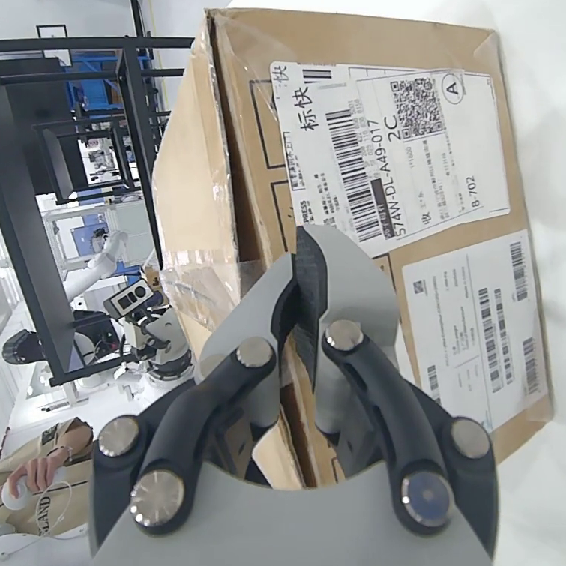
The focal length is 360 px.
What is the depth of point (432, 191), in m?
0.166
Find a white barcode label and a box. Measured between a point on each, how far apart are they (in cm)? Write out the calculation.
White barcode label: pixel (342, 128), depth ≈ 14.4 cm
Box: pixel (299, 118), depth ≈ 13.6 cm
Gap across the image ≈ 1.7 cm
Depth gap = 14.4 − 13.6 = 0.8 cm
Straight-line distance = √(gap across the image² + depth gap²) = √(1.7² + 0.8²) = 1.9 cm
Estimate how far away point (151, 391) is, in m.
0.537
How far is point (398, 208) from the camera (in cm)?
15.7
